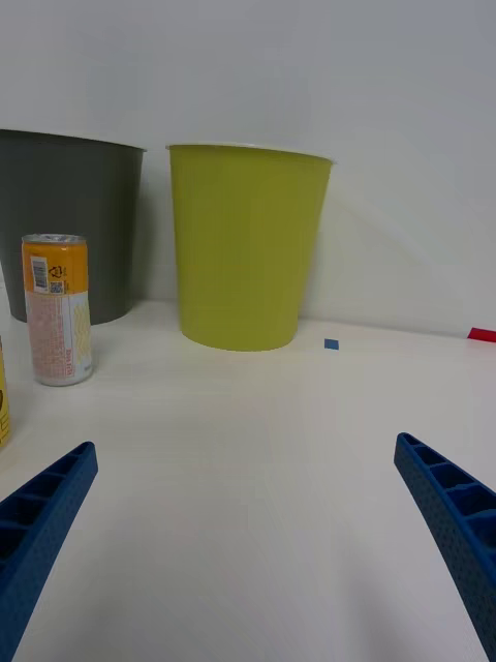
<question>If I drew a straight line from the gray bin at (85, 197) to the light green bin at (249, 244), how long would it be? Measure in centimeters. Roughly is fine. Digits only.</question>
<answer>20</answer>
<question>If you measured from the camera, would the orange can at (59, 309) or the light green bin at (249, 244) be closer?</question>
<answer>orange can</answer>
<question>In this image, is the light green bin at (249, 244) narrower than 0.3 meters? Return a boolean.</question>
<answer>true</answer>
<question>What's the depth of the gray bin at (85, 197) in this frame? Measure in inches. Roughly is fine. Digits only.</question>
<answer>19</answer>
